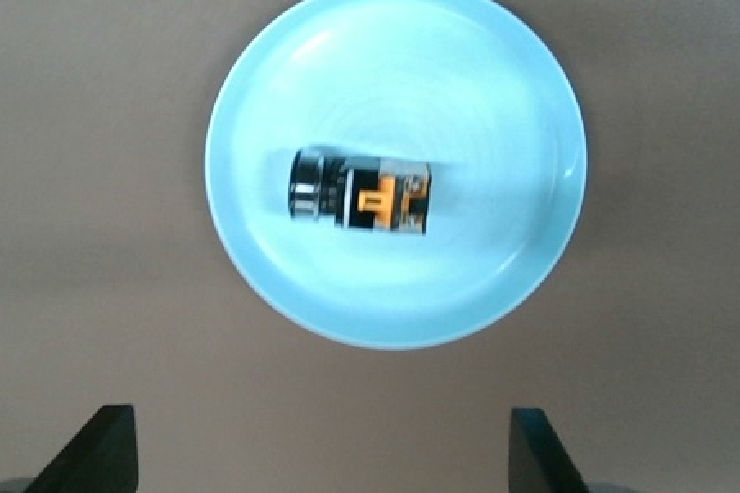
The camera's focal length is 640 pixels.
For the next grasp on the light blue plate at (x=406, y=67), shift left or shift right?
right
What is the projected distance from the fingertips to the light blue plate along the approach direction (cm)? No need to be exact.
15 centimetres
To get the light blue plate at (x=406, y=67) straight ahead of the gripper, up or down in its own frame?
up
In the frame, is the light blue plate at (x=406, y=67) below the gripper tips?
no
